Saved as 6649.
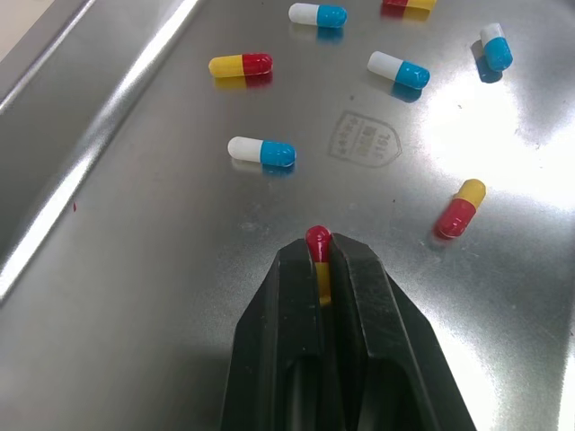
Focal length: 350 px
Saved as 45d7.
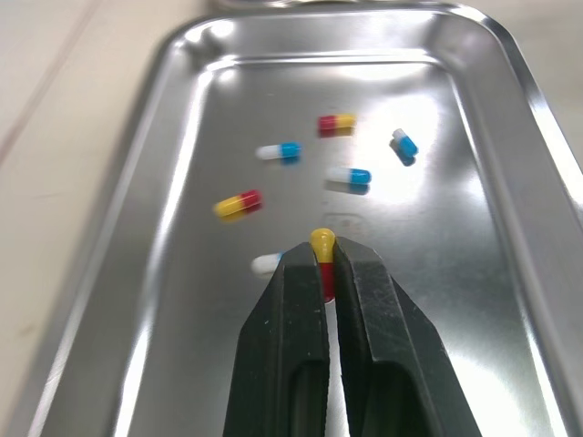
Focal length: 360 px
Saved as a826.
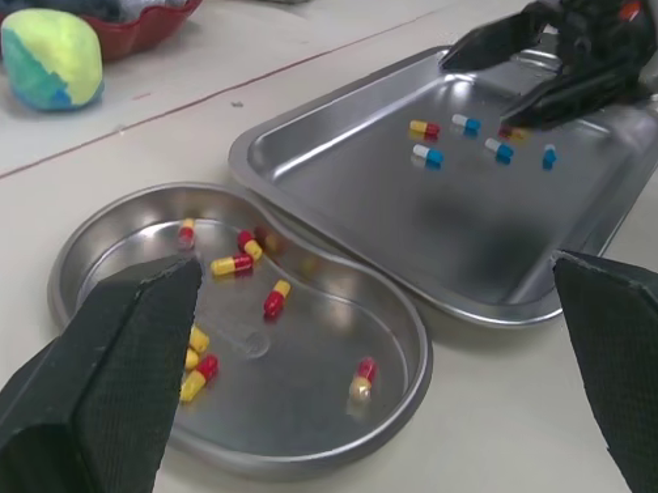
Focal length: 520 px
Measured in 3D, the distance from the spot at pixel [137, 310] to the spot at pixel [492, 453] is 6.6 inches.
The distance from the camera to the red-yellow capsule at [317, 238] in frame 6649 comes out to 4.1 inches.
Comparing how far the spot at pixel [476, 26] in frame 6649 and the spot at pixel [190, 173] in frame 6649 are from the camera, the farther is the spot at pixel [476, 26] in frame 6649.
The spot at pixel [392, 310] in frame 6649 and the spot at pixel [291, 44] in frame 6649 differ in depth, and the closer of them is the spot at pixel [392, 310] in frame 6649.
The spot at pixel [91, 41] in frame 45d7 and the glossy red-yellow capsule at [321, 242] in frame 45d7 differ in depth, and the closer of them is the glossy red-yellow capsule at [321, 242] in frame 45d7.
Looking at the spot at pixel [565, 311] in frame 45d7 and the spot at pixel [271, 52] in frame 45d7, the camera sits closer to the spot at pixel [565, 311] in frame 45d7.
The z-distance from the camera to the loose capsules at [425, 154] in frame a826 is 14.1 inches.
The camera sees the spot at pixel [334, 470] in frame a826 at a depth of 7.4 inches.
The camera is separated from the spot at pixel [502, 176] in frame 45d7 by 6.7 inches.
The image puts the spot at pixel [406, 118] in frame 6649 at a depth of 4.7 inches.
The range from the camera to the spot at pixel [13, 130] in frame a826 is 13.4 inches.
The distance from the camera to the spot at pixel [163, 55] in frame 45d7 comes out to 8.5 inches.
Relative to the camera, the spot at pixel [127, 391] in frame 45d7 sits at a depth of 5.3 inches.
